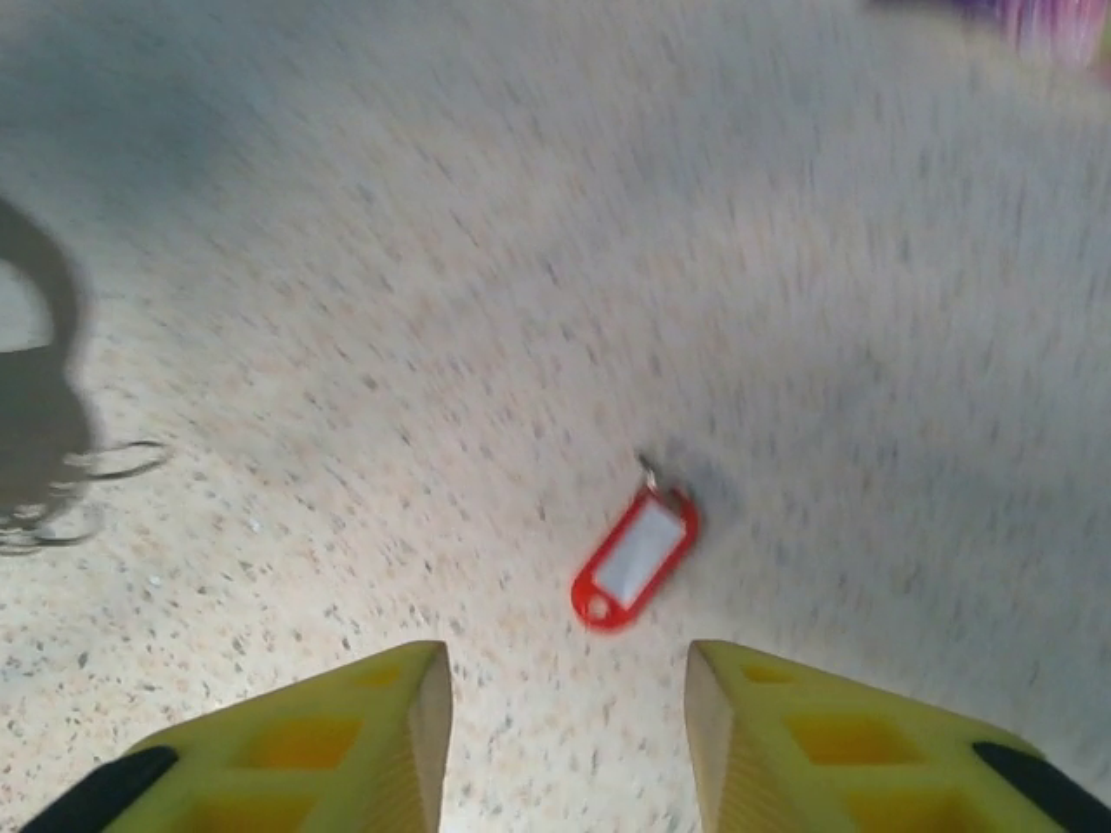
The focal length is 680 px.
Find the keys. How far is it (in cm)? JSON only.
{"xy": [636, 556], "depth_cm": 20.7}
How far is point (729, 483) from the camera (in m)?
0.21
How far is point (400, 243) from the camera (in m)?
0.25
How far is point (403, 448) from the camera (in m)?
0.23
